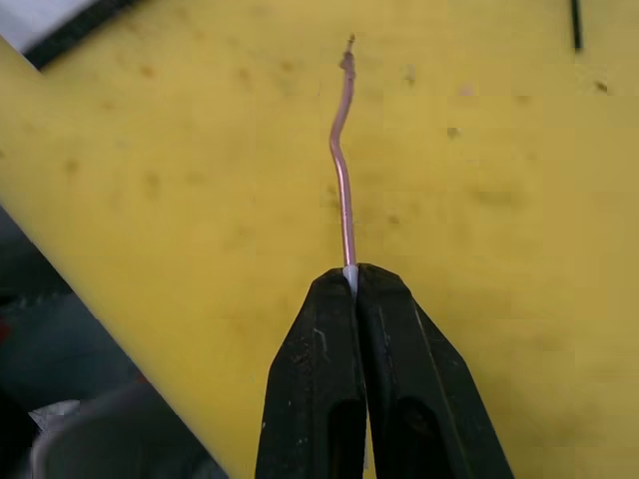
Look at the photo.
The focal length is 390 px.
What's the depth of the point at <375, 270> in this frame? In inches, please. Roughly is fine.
I'd say 4 inches.
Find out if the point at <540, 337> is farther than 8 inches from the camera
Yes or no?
No
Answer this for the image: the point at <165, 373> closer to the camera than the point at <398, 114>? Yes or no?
Yes
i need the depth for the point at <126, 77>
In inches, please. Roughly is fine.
It's about 7 inches away.
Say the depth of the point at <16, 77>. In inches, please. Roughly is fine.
The point at <16, 77> sits about 7 inches away.
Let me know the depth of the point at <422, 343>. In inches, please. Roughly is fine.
I'd say 3 inches.
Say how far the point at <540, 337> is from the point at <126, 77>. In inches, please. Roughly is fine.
Estimated: 8 inches.
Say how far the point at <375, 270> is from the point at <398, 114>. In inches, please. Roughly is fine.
Approximately 4 inches.
